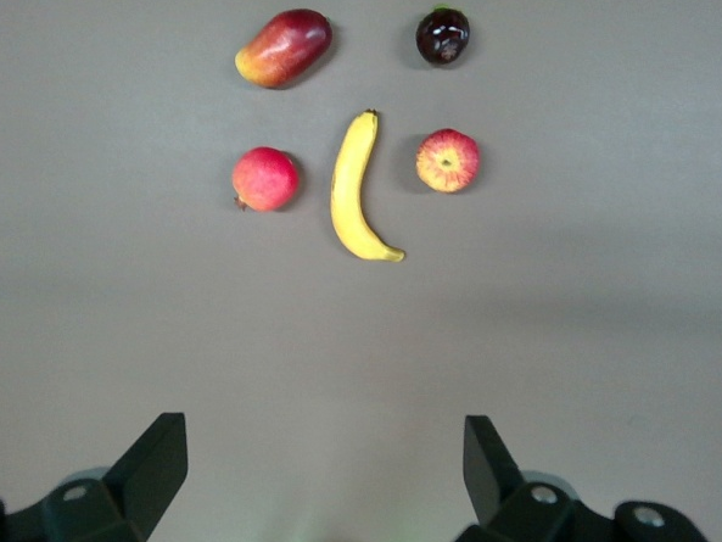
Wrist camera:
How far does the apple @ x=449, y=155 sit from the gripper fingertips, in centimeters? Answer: 43.1 cm
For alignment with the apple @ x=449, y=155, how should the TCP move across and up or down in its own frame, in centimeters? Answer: right by 11.8 cm, up by 14.9 cm
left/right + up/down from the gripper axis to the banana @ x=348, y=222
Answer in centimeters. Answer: right by 0.2 cm, up by 7.3 cm
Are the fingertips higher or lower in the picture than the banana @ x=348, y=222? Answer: lower
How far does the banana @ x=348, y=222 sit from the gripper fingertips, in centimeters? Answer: 44.0 cm
